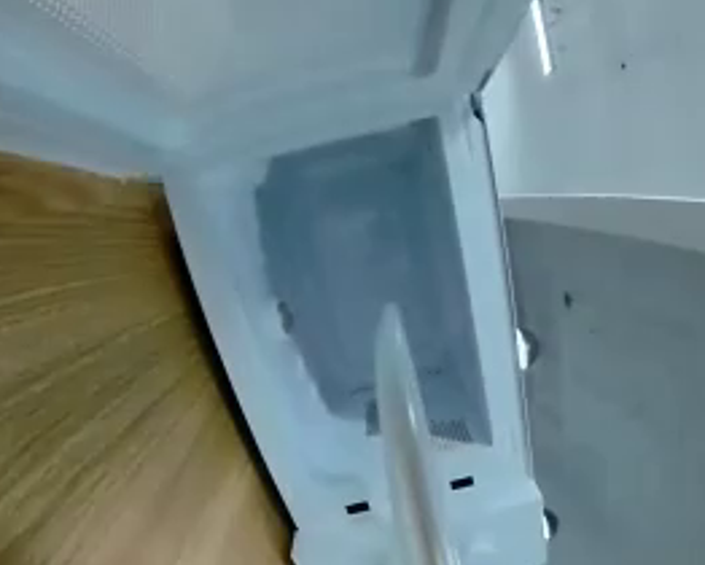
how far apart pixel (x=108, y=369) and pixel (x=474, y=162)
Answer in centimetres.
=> 26.9 cm
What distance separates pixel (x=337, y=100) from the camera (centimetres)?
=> 26.3 cm
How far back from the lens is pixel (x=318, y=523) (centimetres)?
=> 33.9 cm
